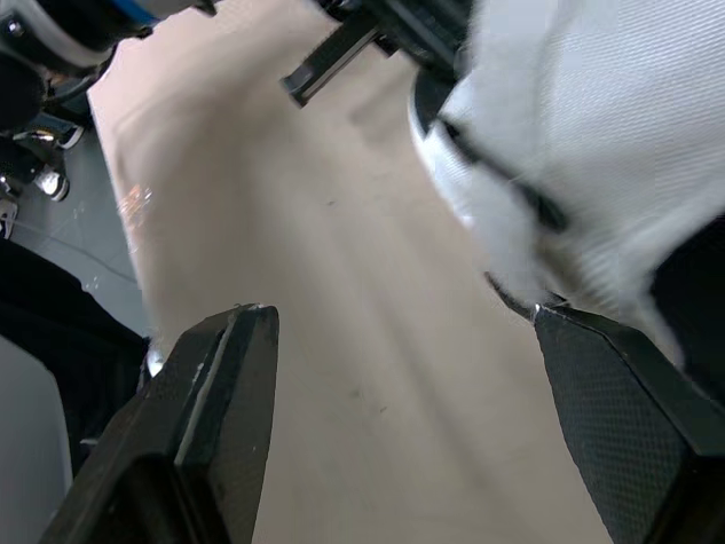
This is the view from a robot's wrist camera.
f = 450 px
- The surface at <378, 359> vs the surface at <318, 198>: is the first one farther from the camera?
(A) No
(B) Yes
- (A) No
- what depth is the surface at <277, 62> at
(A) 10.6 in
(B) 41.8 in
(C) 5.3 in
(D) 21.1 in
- (A) 10.6 in
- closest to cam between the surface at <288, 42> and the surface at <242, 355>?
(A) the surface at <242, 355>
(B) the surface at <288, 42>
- (A) the surface at <242, 355>
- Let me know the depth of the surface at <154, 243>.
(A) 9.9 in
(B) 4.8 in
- (A) 9.9 in
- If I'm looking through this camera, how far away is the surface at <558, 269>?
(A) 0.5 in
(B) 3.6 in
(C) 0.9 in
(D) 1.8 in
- (B) 3.6 in
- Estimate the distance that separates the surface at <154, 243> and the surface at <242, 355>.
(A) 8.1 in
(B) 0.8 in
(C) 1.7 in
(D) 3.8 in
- (A) 8.1 in
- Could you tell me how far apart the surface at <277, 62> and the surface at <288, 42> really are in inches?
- 0.6 in
